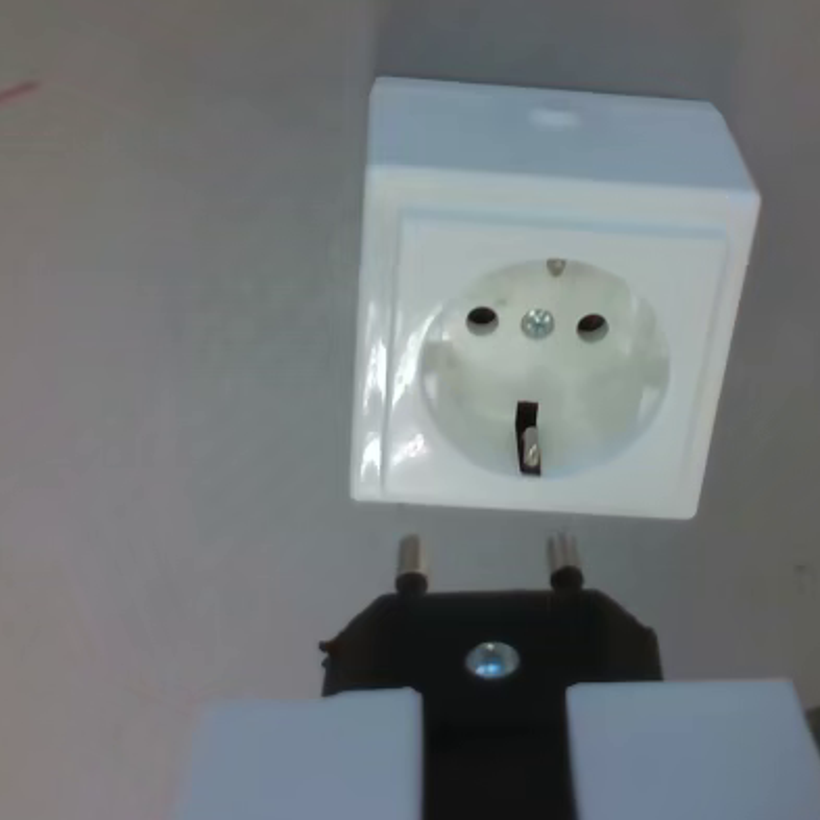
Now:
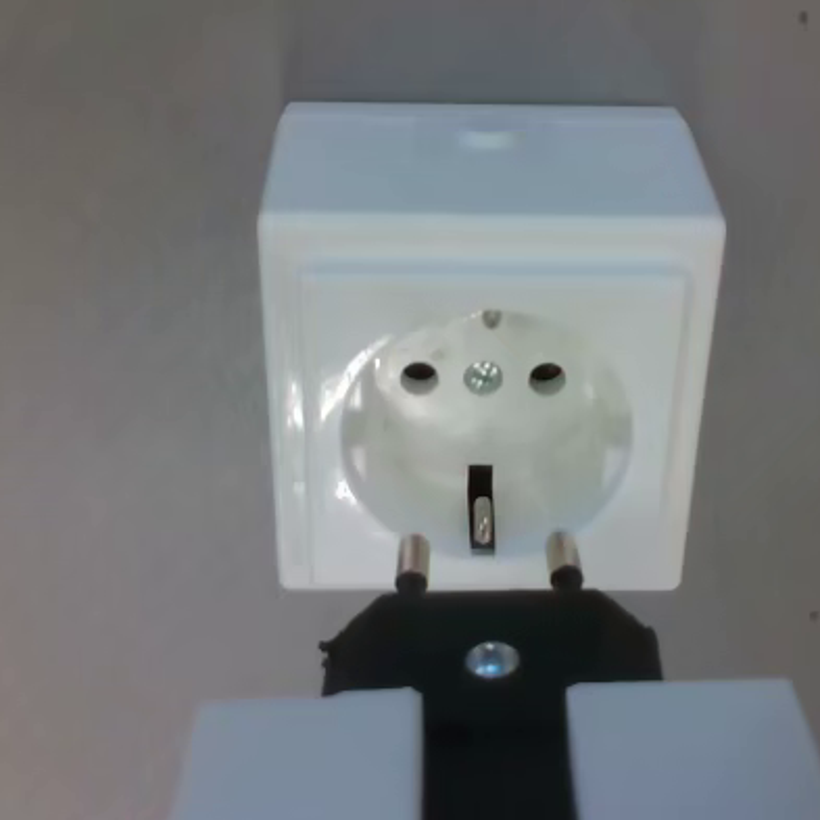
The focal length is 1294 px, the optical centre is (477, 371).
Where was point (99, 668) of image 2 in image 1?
[157, 582]
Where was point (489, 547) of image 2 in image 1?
[536, 471]
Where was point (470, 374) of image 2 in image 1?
[526, 320]
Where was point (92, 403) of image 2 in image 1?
[176, 337]
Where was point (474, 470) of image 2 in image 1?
[522, 406]
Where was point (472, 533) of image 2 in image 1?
[521, 458]
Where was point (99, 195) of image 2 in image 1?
[201, 150]
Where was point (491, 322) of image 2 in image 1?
[556, 270]
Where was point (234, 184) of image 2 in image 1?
[321, 147]
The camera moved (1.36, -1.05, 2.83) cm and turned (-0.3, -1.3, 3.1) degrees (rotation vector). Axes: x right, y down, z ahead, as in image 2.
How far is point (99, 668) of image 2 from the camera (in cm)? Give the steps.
Match in image 1: (157, 582)
Lens distortion: small
Corrected for the turn = (157, 582) rotated by (0.3, 1.3, -3.1) degrees = (200, 590)
Disparity in x = 200 − 99 = 101 px
Pixels from centre = 200 − 477 = -277 px
Depth = (focal length × move right − pixels from centre × move ahead) ÷ disparity = (1294 × 1.36 − (-277) × 2.83) ÷ 101 = (1759.84 − (-783.91)) ÷ 101 = 2543.75 ÷ 101 = 25.2 cm
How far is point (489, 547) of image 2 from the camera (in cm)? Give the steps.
Match in image 1: (536, 471)
Lens distortion: small
Corrected for the turn = (536, 471) rotated by (0.3, 1.3, -3.1) degrees = (571, 460)
Disparity in y = 460 − 547 = -87 px
Pixels from centre = 460 − 371 = 89 px
Depth = (focal length × move down − pixels from centre × move ahead) ÷ disparity = (1294 × (-1.05) − 89 × 2.83) ÷ (-87) = (-1358.7 − 251.87) ÷ (-87) = -1610.57 ÷ (-87) = 18.5 cm
